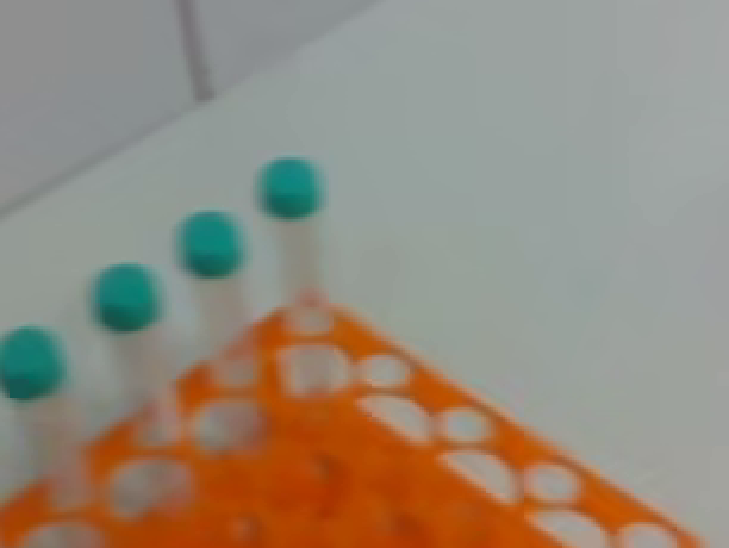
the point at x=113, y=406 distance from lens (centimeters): 49.2
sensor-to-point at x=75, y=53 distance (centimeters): 56.5
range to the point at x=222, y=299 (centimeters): 43.3
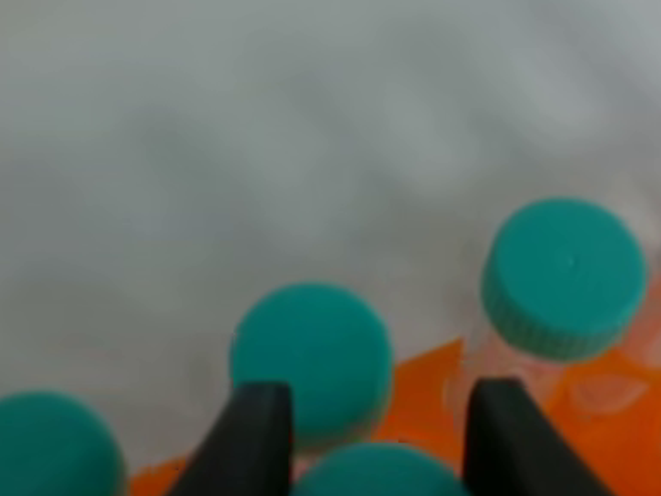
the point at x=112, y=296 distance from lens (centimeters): 27.4
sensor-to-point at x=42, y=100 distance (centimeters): 29.7
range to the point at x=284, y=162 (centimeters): 29.7
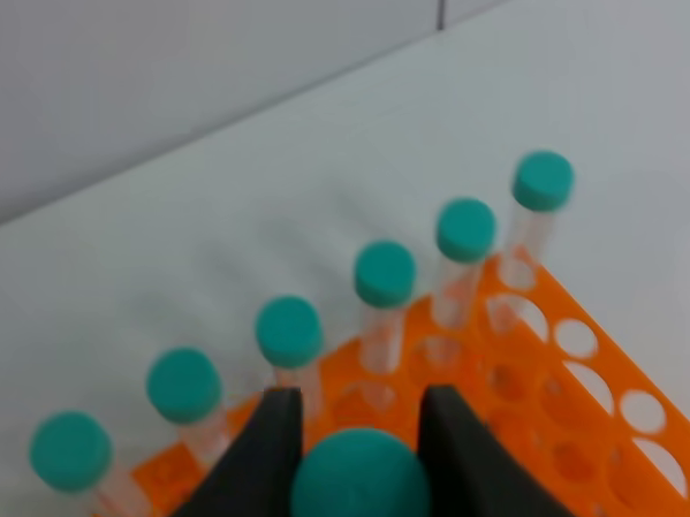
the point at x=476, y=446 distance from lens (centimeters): 9.8
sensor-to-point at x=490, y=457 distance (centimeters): 9.5
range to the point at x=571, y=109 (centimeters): 37.0
